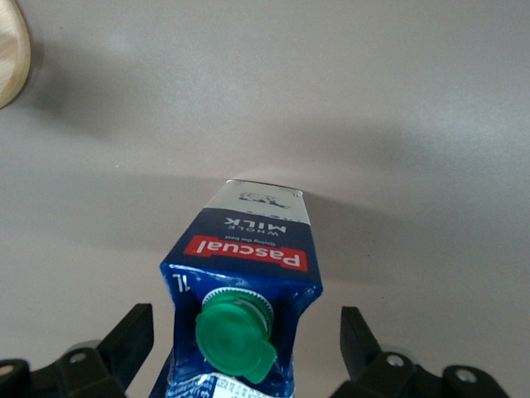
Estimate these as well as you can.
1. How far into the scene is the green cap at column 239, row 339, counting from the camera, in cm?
12.4 cm.
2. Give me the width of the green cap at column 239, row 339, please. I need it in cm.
3.1 cm.
